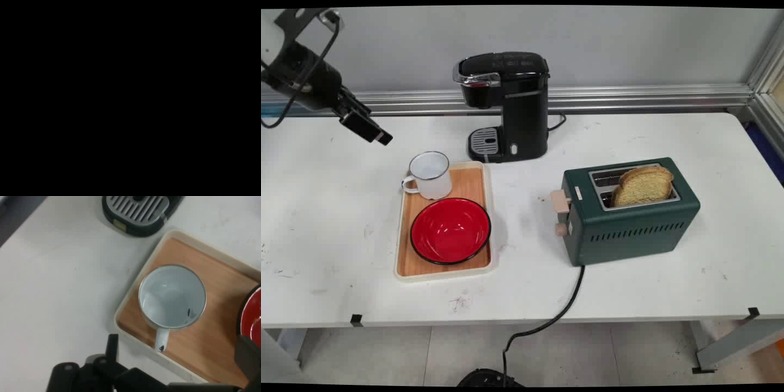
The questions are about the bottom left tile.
Give the depth of the bowl at (256, 315) relative to the camera. Depth: 39.7 cm.
Between the surface at (233, 198) and the surface at (101, 375), what's the distance? That's roughly 44.4 cm.
Say which is more distant from the camera: the surface at (233, 198) or the mug at (172, 296). Probably the surface at (233, 198).
please estimate depth for the surface at (185, 295) The camera is 38.6 cm from the surface at (185, 295).
Report the depth value at the surface at (203, 293). The camera is 35.8 cm from the surface at (203, 293).
